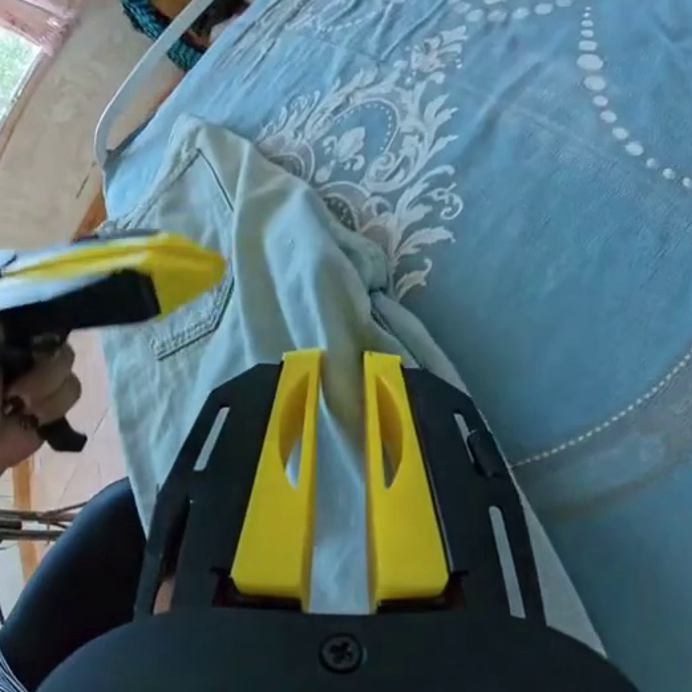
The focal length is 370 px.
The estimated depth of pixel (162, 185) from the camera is 61.2 cm.
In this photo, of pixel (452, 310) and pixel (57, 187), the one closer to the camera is pixel (452, 310).
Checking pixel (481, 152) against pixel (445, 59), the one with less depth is pixel (481, 152).
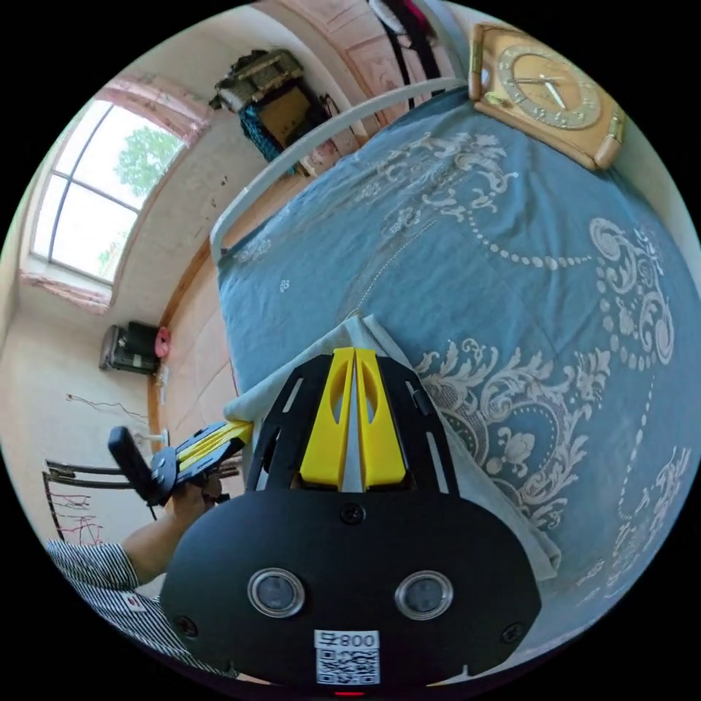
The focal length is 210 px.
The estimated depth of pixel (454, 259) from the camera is 36.0 cm.
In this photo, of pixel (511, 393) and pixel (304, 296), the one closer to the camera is pixel (511, 393).
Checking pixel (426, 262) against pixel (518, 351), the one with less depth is pixel (518, 351).
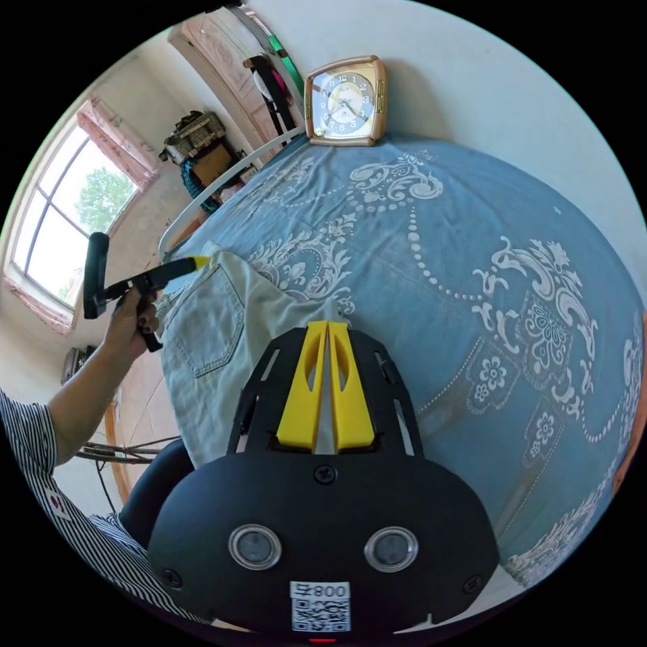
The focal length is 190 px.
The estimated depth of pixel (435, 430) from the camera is 26.3 cm.
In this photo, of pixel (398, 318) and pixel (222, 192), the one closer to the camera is pixel (398, 318).
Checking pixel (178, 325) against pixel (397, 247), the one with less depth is pixel (397, 247).
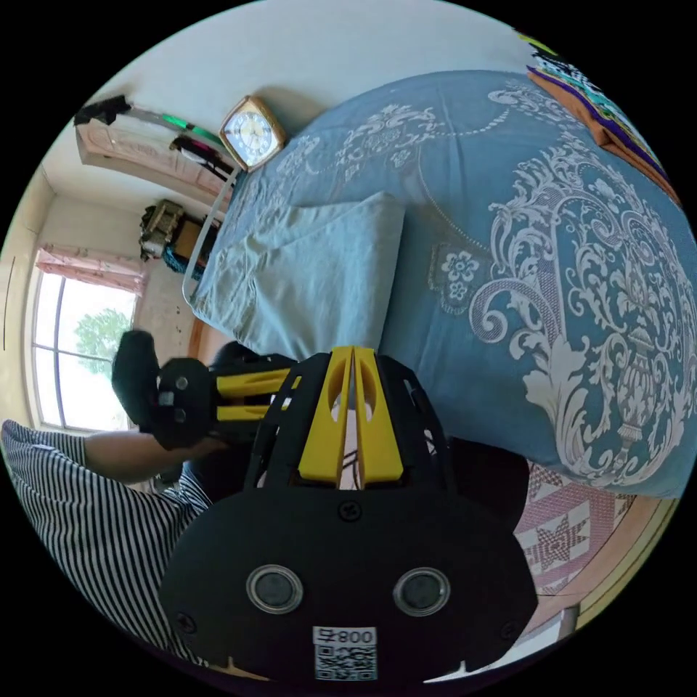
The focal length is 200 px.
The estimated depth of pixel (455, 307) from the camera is 29.4 cm.
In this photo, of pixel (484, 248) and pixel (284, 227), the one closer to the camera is pixel (484, 248).
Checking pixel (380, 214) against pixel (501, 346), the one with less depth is pixel (501, 346).
